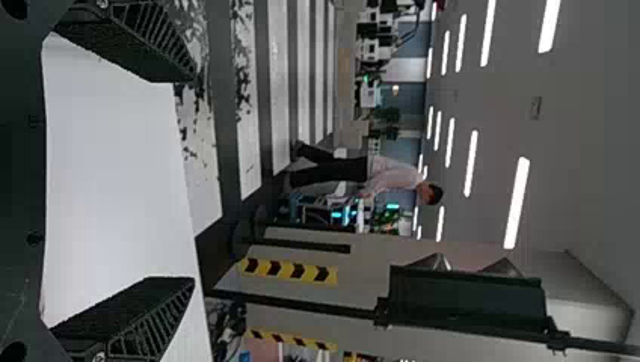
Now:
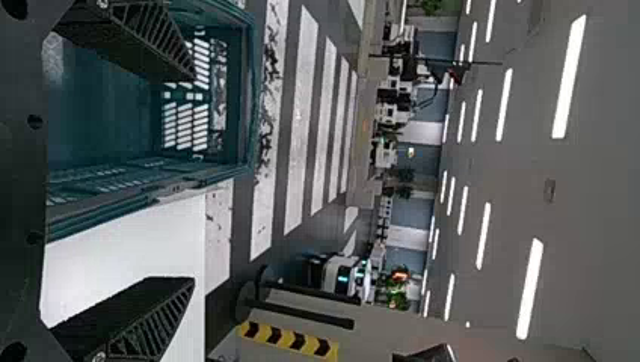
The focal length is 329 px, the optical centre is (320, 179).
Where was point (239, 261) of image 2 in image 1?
[230, 202]
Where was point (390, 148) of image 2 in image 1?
[374, 86]
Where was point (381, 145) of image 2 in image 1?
[364, 84]
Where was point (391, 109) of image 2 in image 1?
[373, 44]
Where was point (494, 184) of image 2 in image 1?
[480, 112]
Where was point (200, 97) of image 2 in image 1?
out of view
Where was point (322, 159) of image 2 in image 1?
[305, 96]
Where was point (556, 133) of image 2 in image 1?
[543, 47]
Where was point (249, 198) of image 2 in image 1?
[233, 136]
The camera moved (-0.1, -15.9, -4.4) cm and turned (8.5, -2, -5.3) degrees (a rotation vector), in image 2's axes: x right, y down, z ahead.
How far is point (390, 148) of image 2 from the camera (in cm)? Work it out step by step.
Same point in image 1: (374, 86)
Lens distortion: small
Without the rotation = (374, 86) rotated by (-8.5, 2, 5.3) degrees = (390, 142)
Parallax in y = 142 − 148 = -6 px, too small to triangulate
Depth ≈ 920.9 cm
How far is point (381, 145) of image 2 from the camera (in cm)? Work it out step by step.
Same point in image 1: (364, 84)
Lens distortion: small
Without the rotation = (364, 84) rotated by (-8.5, 2, 5.3) degrees = (380, 139)
Parallax in y = 139 − 145 = -6 px, too small to triangulate
Depth ≈ 901.5 cm
